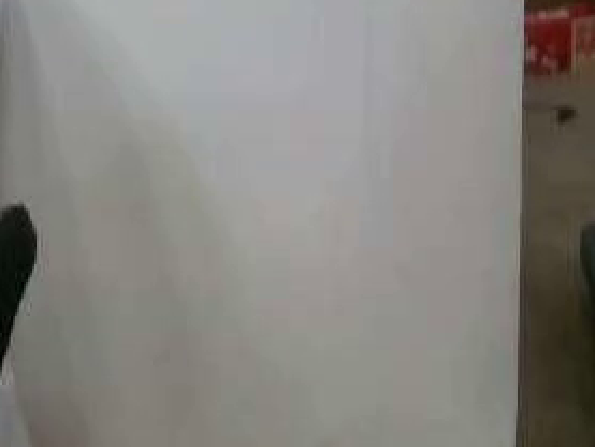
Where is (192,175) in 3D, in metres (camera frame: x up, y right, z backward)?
(0.027, -0.080, -0.521)

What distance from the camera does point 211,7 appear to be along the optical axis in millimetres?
495

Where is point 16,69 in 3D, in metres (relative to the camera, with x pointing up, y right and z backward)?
(0.082, -0.201, -0.484)

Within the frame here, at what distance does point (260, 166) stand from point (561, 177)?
1.20 meters

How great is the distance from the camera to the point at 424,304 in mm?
576

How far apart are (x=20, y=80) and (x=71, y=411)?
202 millimetres

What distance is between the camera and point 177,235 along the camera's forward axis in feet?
1.74

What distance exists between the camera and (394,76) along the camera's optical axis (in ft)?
1.73

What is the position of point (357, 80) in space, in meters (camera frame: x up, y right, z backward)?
(0.079, 0.044, -0.524)

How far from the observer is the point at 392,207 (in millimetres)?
552

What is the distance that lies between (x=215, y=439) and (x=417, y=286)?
0.19 meters

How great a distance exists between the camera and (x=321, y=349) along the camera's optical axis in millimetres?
571

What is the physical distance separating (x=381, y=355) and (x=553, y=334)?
0.57 meters

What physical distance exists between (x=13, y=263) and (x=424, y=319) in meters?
0.49

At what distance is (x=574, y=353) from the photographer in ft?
3.33

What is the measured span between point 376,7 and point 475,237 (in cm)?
16.1

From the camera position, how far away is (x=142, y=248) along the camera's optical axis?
1.735 ft

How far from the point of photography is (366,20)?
515mm
